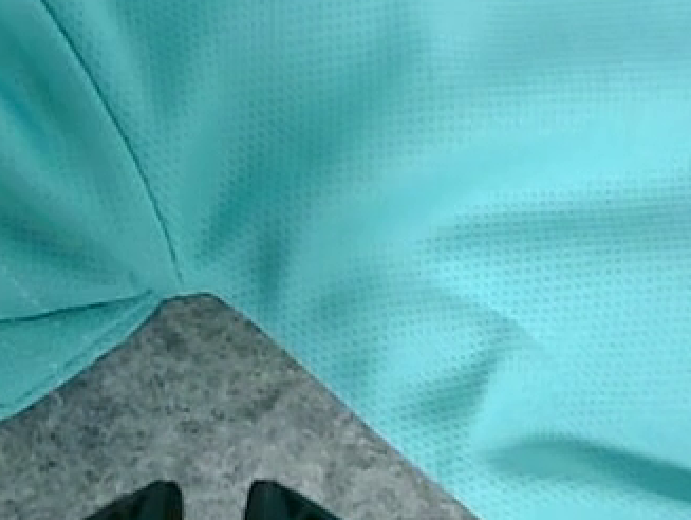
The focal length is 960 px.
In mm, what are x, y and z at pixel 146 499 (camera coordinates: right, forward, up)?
(-26, 121, -31)

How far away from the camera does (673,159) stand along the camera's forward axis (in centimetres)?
17.4

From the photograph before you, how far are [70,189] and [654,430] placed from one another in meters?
0.111

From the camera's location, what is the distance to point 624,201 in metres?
0.172

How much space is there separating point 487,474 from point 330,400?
3.3 centimetres

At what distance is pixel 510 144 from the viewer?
0.561 feet

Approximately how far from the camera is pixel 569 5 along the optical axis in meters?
0.176

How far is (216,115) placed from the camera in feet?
0.572

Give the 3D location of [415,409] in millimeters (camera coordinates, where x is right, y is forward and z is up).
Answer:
(12, 167, -26)

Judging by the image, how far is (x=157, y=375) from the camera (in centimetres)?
18.0

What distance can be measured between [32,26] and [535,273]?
0.326 feet

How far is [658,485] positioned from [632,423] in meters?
0.011

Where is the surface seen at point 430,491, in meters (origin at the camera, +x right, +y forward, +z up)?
(0.016, 0.181, -0.044)

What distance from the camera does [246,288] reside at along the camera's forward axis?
17.4 centimetres

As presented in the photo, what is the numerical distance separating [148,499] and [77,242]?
0.067 metres

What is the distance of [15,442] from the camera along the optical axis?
0.177 meters

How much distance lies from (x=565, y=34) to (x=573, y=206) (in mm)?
30

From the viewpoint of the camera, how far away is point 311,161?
6.83 inches
